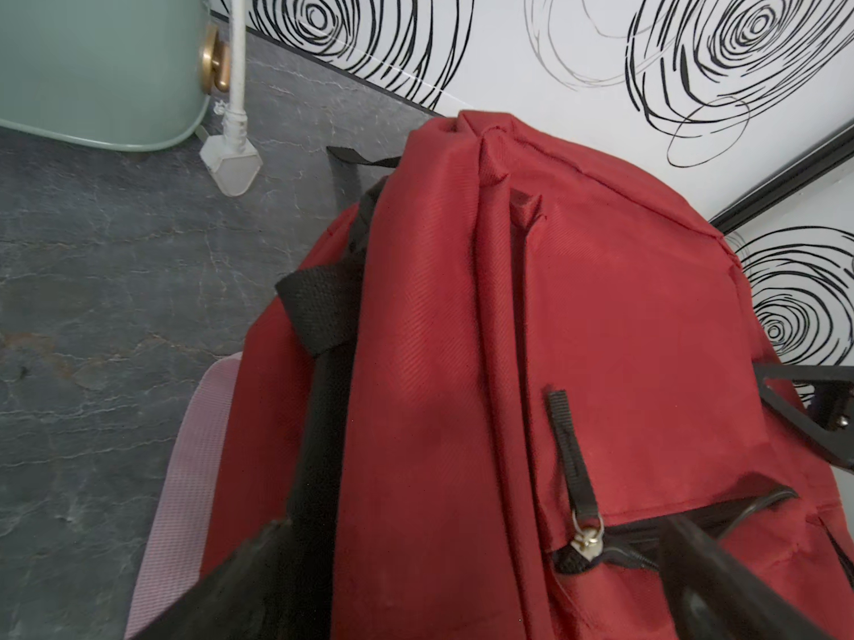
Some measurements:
Cam-frame fingertip up/down to face the red bag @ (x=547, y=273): up
the red bag side-to-side offset from the gripper axis: 3.4 centimeters right
approach-axis distance from the fingertips to the red bag: 10.4 centimeters
